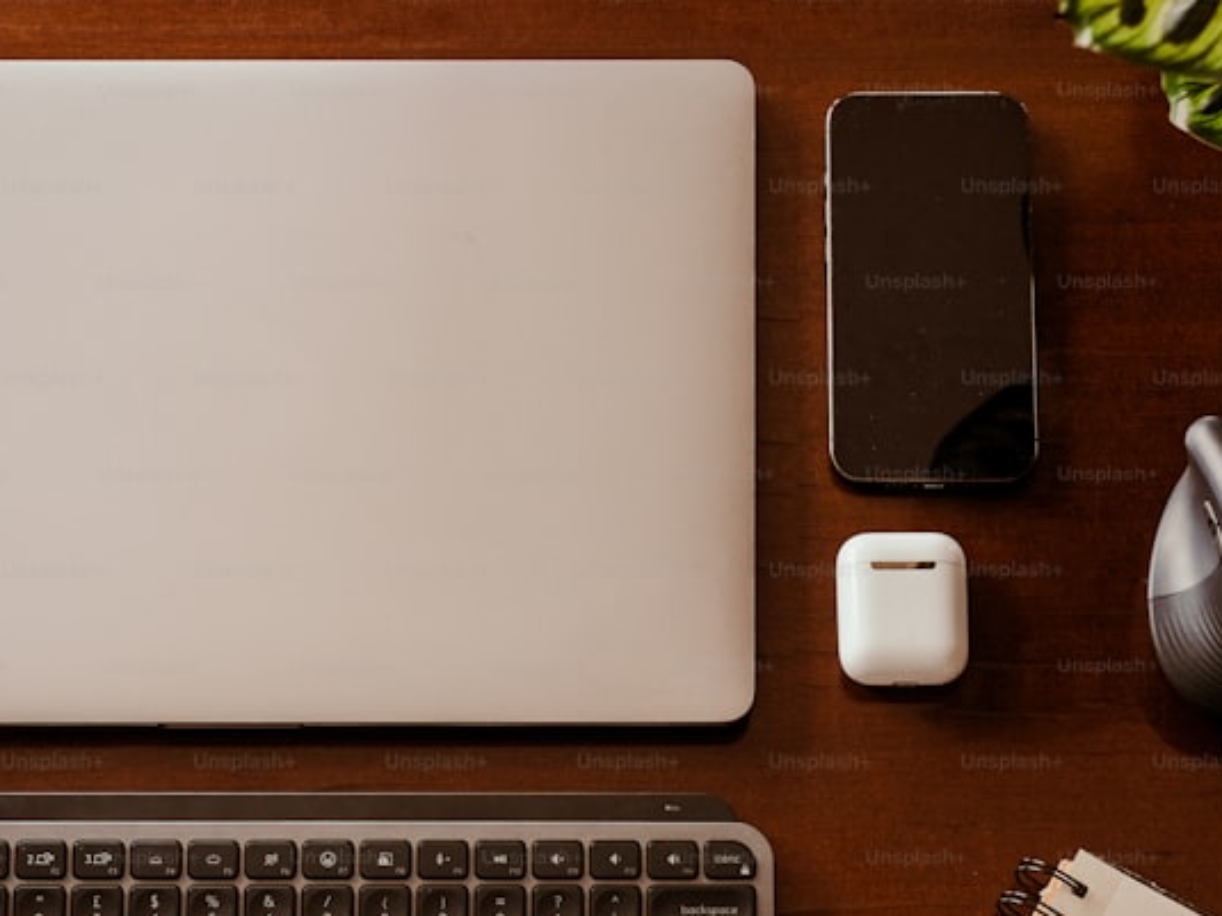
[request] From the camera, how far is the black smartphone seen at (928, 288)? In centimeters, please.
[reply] about 81.9 cm
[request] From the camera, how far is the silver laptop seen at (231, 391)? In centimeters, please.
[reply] about 80.3 cm
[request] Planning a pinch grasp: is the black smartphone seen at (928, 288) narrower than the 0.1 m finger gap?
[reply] yes
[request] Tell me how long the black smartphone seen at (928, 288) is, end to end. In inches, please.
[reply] about 5.4 in
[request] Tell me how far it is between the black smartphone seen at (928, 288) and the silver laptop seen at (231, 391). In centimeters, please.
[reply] about 24.5 cm
